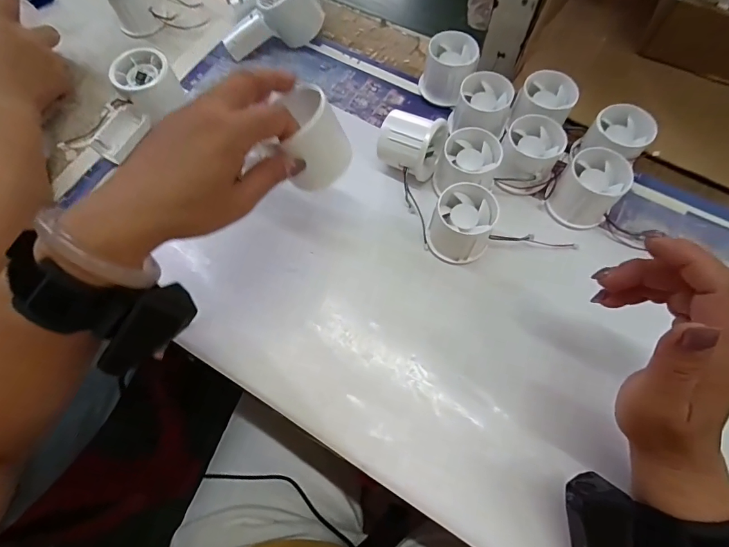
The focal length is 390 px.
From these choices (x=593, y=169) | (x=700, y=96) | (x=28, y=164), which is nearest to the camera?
(x=593, y=169)

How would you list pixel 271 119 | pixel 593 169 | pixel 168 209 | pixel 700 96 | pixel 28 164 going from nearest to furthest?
pixel 168 209 → pixel 271 119 → pixel 593 169 → pixel 28 164 → pixel 700 96

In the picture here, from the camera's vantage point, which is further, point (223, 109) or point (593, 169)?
point (593, 169)

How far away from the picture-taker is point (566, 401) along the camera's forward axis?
30.4 cm

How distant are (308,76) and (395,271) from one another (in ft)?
0.84

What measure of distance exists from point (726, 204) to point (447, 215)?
0.28 metres

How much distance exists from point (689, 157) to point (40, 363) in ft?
1.97

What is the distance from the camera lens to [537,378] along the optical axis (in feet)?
1.06

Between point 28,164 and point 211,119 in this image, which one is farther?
point 28,164

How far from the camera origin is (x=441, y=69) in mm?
402

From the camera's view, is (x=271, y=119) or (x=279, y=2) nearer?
(x=271, y=119)

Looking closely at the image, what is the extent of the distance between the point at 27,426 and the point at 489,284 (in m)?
0.36

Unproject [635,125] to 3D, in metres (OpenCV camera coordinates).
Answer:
(0.251, -0.137, 0.363)

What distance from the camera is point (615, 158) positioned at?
0.34 m

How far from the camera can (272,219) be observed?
1.190ft

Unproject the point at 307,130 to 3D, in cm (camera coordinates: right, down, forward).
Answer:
(-3.9, -9.8, 26.8)

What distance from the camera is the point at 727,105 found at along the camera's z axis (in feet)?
1.39

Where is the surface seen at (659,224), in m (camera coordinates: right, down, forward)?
(0.278, -0.046, 0.371)

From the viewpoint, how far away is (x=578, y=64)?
0.46 metres

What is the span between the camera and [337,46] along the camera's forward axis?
47.7 centimetres

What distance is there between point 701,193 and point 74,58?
0.71 meters

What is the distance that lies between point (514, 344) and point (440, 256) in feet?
0.33

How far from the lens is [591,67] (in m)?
0.46
